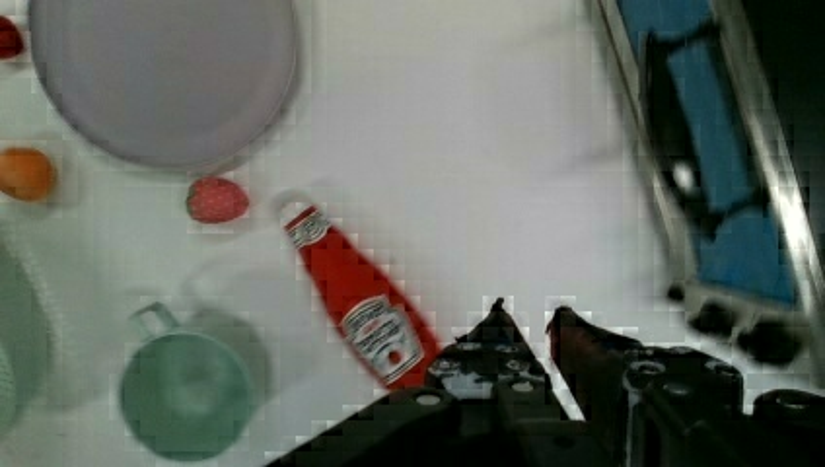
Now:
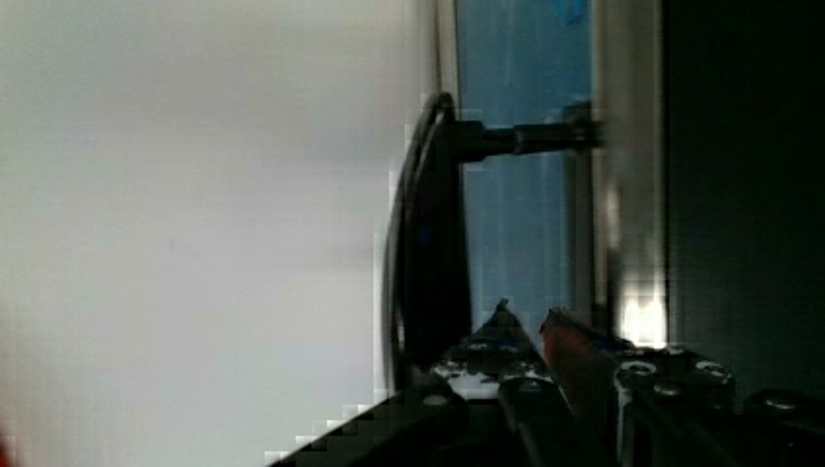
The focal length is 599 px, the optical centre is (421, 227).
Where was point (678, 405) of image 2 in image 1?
on the gripper
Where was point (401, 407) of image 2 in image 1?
on the gripper
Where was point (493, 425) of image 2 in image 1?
on the gripper
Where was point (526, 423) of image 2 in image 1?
on the gripper
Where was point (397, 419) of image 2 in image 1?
on the gripper
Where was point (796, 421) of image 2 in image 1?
on the gripper
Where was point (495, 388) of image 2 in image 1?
on the gripper
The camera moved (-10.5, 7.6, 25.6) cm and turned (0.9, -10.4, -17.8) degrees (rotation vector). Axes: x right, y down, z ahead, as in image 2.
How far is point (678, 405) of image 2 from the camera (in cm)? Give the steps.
Same point in image 1: it moves with the camera, so can't triangulate
Depth ≈ 10.6 cm
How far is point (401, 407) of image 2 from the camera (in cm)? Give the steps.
Same point in image 1: it moves with the camera, so can't triangulate
Depth ≈ 11.1 cm
